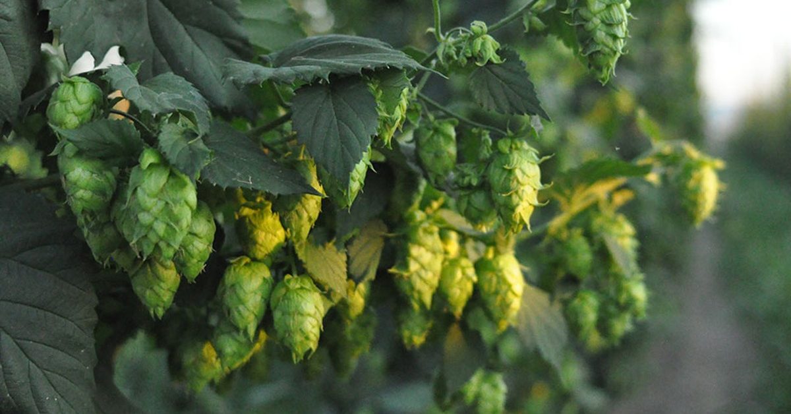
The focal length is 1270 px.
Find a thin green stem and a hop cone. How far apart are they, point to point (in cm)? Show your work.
Thin green stem: at (458, 115), depth ~ 65.6 cm
Hop cone: at (155, 207), depth ~ 51.7 cm
Offset across the image ~ 13.8 cm
Depth offset = 65.6 - 51.7 = 13.9 cm
Straight-line distance = sqrt(offset across the image**2 + depth offset**2) = sqrt(13.8**2 + 13.9**2) = 19.6 cm
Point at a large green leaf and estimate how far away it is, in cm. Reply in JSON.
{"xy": [322, 60], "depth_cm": 57.5}
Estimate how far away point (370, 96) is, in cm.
56.3
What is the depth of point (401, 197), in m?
0.67
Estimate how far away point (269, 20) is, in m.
0.71
